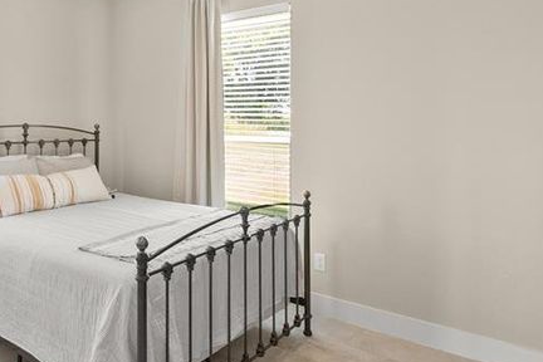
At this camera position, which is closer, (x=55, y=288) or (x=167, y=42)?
(x=55, y=288)

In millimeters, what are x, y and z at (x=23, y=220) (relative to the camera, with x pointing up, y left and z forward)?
(-263, 1587, 2822)

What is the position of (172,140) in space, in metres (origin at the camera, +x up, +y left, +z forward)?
(0.38, 0.92, 4.26)

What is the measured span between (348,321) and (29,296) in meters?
2.17

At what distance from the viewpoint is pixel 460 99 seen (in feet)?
10.2

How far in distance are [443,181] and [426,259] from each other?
19.6 inches

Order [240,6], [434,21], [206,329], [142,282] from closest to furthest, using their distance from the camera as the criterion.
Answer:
1. [142,282]
2. [206,329]
3. [434,21]
4. [240,6]

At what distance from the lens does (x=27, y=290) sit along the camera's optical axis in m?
2.30

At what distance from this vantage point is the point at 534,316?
3.10 metres

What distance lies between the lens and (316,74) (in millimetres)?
3530

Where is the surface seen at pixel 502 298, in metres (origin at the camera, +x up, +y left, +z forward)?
(-0.63, -1.23, 3.16)

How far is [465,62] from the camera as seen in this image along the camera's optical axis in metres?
3.08

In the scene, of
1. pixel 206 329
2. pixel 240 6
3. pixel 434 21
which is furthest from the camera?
pixel 240 6

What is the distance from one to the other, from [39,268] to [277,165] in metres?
2.05

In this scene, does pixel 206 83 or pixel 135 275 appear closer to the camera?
pixel 135 275

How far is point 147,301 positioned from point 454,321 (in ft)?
6.76

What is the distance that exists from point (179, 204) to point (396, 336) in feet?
5.60

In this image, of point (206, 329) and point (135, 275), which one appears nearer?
point (135, 275)

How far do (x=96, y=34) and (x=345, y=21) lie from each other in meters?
2.43

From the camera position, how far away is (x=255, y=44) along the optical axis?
3.77 metres

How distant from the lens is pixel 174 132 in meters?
4.24

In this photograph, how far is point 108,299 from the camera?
1.99 meters

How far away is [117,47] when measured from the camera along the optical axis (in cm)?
449
